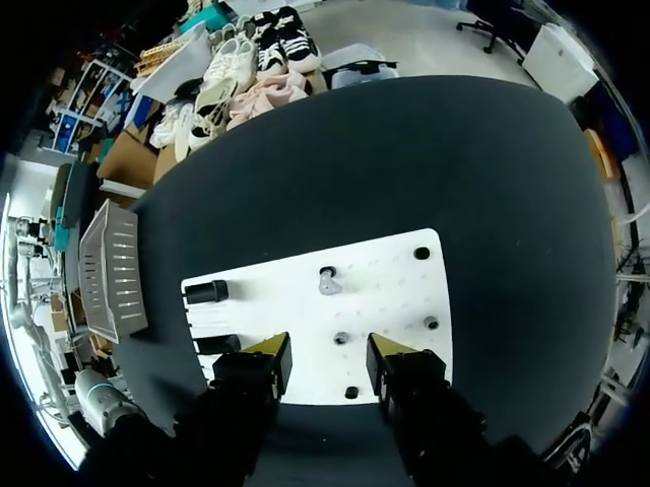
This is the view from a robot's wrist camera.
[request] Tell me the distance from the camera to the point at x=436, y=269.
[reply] 166 mm
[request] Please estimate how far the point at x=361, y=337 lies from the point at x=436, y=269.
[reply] 88 mm
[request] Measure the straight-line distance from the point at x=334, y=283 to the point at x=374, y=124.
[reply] 164 mm
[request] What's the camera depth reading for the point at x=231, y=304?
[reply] 210 mm
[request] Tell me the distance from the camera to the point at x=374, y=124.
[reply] 188 mm
